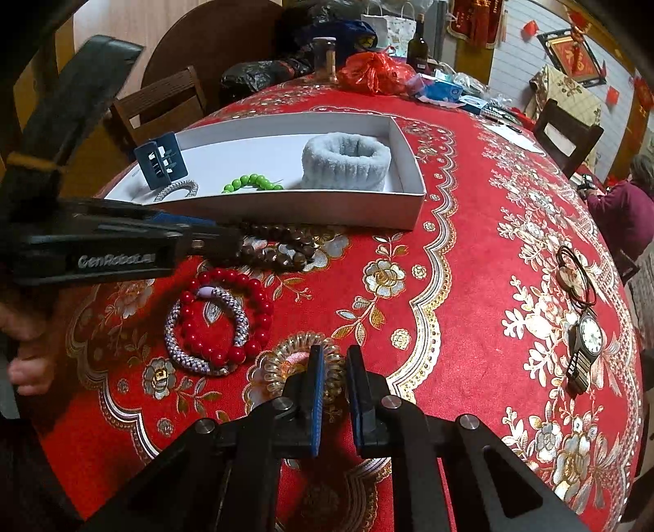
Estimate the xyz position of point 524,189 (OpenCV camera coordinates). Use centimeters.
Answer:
(26.9, -13.8, 24.7)

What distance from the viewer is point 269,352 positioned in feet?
0.437

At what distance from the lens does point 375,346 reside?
0.134 m

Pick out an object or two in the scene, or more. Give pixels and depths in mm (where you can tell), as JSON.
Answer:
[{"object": "white box", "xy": [413, 205], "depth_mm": 164}, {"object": "brown bead bracelet", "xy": [282, 246]}]

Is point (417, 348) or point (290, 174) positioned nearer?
point (417, 348)

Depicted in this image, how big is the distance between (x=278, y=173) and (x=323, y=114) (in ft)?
0.449

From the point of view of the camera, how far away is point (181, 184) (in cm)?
23.1

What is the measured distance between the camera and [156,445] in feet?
0.320

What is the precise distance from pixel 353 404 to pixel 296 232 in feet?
0.432

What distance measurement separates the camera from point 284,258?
6.50 inches

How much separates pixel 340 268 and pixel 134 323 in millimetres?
155

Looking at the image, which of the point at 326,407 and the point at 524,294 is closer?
the point at 326,407

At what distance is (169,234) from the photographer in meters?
0.087

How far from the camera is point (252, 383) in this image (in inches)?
4.84

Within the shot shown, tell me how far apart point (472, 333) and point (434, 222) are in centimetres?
10.2

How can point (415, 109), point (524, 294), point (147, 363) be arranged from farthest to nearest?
point (415, 109), point (524, 294), point (147, 363)

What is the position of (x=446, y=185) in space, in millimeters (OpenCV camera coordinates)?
(125, -111, 230)

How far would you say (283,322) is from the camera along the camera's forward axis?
144 mm
